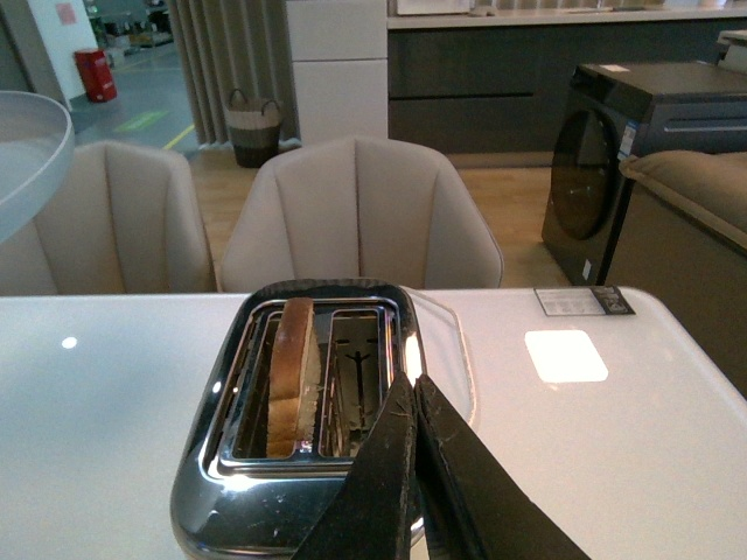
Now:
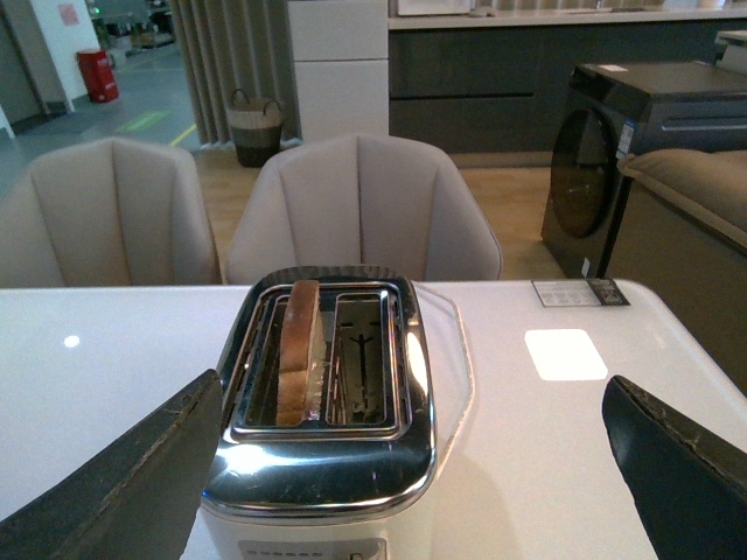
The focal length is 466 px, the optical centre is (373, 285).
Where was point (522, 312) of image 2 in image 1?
[524, 321]
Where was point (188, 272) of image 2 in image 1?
[182, 278]
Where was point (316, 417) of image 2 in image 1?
[308, 448]
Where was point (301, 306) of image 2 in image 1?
[293, 328]
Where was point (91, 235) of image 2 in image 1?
[84, 240]
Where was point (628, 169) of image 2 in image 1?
[630, 171]
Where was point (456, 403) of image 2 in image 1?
hidden
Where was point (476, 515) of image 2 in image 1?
hidden
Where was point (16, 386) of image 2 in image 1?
[2, 400]
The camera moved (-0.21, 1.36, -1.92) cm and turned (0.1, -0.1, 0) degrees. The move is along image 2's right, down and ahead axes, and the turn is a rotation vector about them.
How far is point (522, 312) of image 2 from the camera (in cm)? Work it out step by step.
Same point in image 1: (524, 321)
Lens distortion: small
Corrected for the turn = (524, 321) rotated by (-0.1, 0.1, 0) degrees = (525, 322)
Disparity in y = 322 - 312 = 10 px
Pixels from centre = 322 - 285 = 37 px
Depth = (focal length × move down - pixels from centre × move ahead) / disparity = (466 × 1.36 - 37 × (-1.92)) / 10 = (633.76 - (-71.04)) / 10 = 704.8 / 10 = 70.5 cm
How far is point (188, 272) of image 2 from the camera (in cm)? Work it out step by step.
Same point in image 1: (182, 278)
Lens distortion: small
Corrected for the turn = (182, 278) rotated by (-0.1, 0.1, 0) degrees = (183, 279)
Disparity in y = 279 - 272 = 7 px, too small to triangulate
Estimated depth ≈ 88.9 cm
